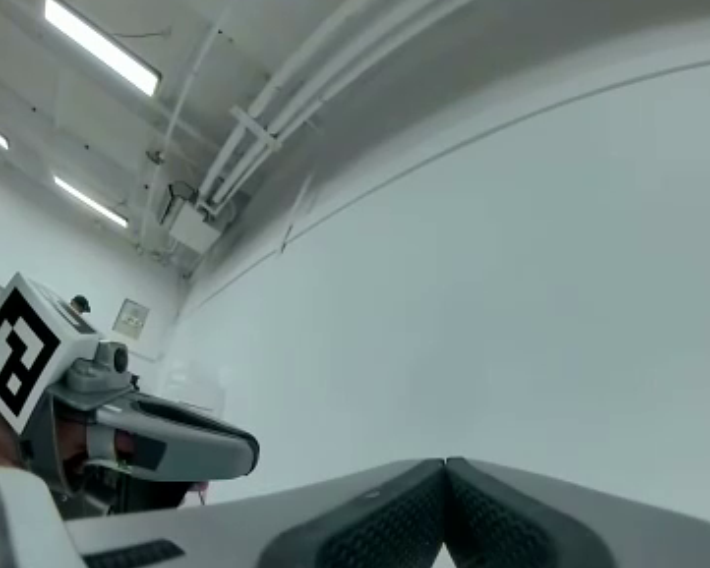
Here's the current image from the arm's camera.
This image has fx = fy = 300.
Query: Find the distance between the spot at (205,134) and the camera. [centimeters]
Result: 345.6 cm
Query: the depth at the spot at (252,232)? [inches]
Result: 116.4 in
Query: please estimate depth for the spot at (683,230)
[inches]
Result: 12.4 in
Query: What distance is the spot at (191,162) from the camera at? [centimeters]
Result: 364.7 cm
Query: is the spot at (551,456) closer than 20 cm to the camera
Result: no
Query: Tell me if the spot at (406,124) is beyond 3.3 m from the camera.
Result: no
